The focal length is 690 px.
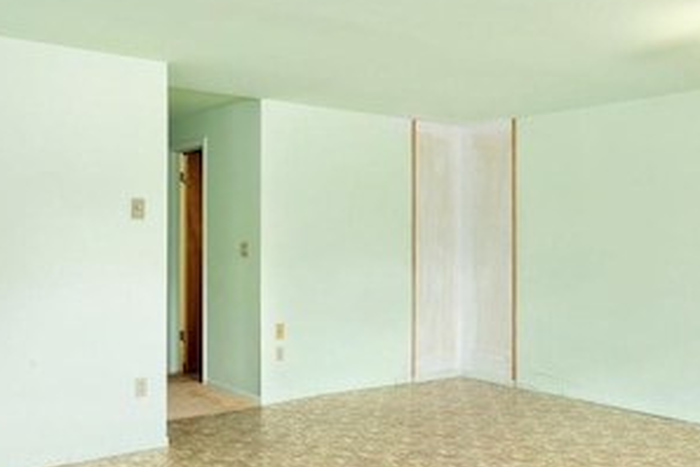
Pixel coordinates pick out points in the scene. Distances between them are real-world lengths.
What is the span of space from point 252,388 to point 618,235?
10.3ft

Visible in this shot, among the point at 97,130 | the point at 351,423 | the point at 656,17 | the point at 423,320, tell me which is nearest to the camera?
the point at 656,17

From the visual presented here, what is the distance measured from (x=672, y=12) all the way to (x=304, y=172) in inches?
118

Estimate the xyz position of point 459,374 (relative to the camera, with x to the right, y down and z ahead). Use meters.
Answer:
(1.02, 1.35, 6.65)

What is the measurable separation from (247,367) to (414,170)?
231cm

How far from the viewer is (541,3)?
3.16 meters

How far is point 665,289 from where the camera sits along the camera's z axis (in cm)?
528

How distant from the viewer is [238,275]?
563 cm

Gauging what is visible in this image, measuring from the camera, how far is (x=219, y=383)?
19.4 feet

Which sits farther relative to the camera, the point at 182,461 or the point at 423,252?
the point at 423,252

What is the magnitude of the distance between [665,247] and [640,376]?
39.6 inches

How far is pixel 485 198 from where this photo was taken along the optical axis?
6549 millimetres

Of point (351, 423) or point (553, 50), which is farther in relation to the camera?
point (351, 423)

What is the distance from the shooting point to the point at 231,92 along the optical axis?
16.8 ft

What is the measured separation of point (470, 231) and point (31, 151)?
4.16 m

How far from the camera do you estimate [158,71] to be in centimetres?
421

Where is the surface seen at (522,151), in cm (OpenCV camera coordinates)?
(150, -72, 620)

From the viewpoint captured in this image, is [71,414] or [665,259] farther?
[665,259]

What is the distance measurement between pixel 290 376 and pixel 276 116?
2.08 meters

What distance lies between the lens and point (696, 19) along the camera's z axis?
343cm

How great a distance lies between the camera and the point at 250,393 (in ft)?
18.1

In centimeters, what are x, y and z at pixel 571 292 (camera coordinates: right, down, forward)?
(182, 49, 585)

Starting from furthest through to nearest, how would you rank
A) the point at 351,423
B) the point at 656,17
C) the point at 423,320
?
the point at 423,320, the point at 351,423, the point at 656,17
